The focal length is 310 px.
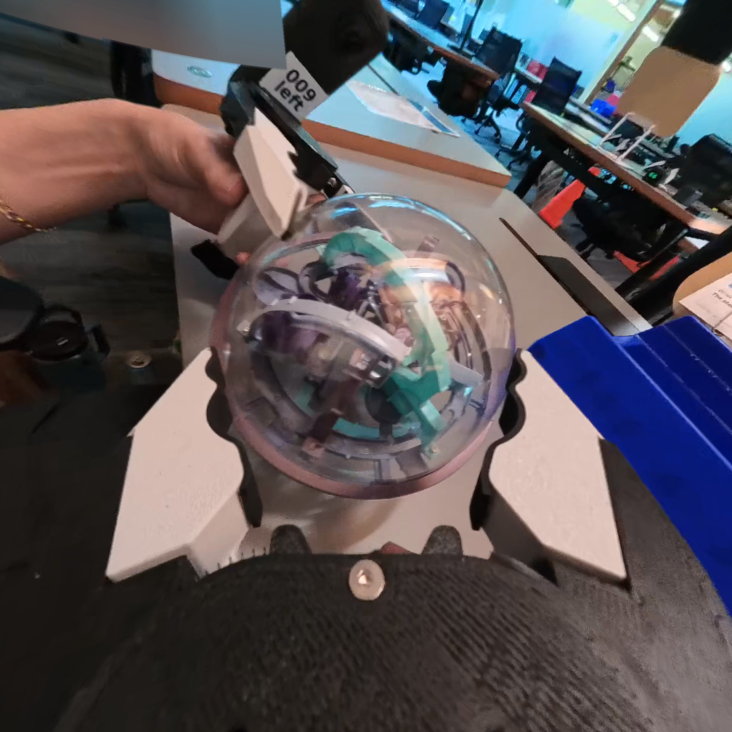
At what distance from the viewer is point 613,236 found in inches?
77.96

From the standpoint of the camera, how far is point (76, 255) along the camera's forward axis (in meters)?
1.094

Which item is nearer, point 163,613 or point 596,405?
point 163,613

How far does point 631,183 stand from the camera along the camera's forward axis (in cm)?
140.9

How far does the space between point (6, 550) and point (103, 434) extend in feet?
0.259

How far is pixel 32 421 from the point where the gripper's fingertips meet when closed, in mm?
261

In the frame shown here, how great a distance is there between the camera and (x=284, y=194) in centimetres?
13.0

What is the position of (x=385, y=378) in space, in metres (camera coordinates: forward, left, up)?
(0.115, -0.007, -0.005)

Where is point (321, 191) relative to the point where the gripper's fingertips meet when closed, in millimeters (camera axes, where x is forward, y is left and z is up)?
(78, 34, 117)

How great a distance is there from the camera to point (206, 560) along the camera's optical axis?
6.2 centimetres

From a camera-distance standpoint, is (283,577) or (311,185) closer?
(283,577)

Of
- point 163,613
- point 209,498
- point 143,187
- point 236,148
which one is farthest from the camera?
point 143,187

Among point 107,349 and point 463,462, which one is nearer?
point 463,462

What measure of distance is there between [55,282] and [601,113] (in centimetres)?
714.5

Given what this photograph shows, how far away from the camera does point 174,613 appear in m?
0.046

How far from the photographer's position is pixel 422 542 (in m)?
0.206

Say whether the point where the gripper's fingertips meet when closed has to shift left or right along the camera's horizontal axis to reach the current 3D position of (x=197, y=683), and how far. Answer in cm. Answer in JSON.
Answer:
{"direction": "left", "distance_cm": 2.2}

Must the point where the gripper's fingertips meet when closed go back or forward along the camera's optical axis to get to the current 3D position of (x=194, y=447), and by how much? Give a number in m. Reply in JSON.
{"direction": "back", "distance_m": 0.075}

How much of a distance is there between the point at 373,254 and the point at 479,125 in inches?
245.47

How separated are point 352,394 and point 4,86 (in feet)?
8.652

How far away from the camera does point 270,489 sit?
193mm

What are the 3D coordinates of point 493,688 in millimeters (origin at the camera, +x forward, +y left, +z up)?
(39, -16, -41)

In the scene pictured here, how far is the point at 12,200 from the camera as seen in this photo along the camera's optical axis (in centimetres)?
20.0

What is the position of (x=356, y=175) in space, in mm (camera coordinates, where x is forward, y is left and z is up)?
(514, 16, 318)

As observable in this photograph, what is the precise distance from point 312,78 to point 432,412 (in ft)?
0.768

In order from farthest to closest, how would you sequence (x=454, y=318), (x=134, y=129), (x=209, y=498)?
(x=134, y=129)
(x=454, y=318)
(x=209, y=498)

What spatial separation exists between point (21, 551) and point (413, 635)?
0.258 meters
